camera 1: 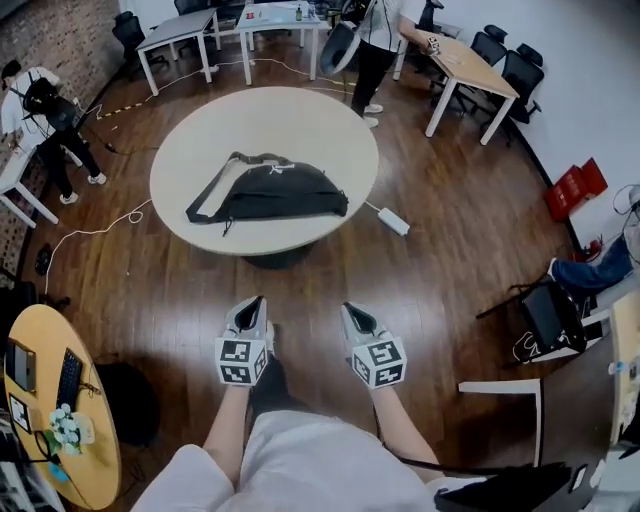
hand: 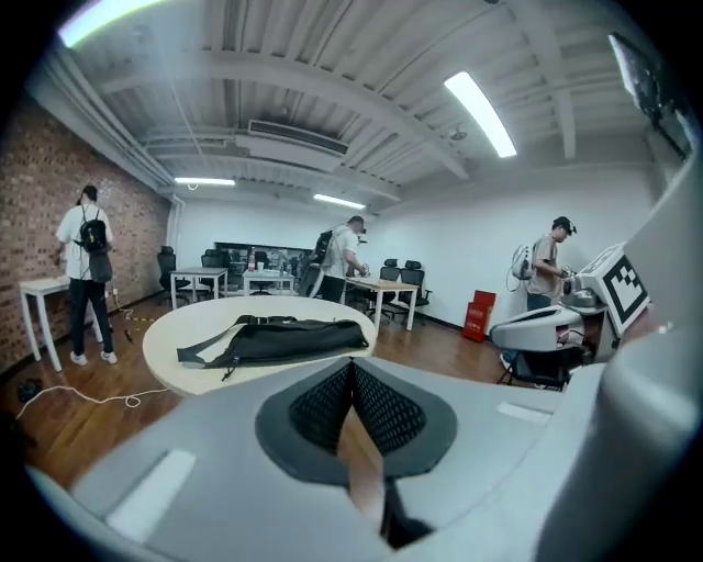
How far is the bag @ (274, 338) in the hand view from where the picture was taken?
1.4 feet
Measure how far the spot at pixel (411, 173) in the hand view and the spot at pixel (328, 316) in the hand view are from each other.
11.6 feet
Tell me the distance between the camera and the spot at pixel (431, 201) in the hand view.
10.3 feet
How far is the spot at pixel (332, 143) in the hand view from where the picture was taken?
6.5 feet
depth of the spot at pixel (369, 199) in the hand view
15.4 feet
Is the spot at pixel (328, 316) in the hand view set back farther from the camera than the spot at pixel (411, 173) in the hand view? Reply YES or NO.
NO
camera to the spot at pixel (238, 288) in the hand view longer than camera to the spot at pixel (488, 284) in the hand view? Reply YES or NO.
YES
